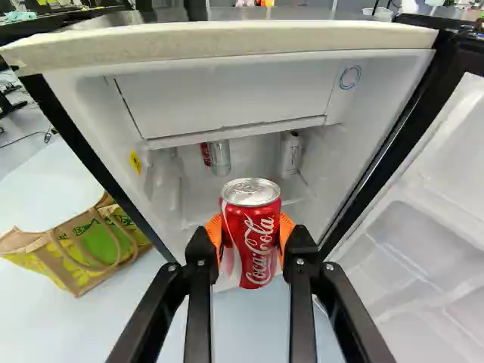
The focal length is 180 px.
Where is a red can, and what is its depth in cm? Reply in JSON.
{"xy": [259, 246], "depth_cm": 16.4}
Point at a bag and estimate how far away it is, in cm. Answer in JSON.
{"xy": [83, 253], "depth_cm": 68.3}
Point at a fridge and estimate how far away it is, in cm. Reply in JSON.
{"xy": [227, 39], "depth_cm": 16.3}
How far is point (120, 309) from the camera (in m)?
0.685
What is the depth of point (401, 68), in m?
0.238
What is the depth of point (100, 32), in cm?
14.0
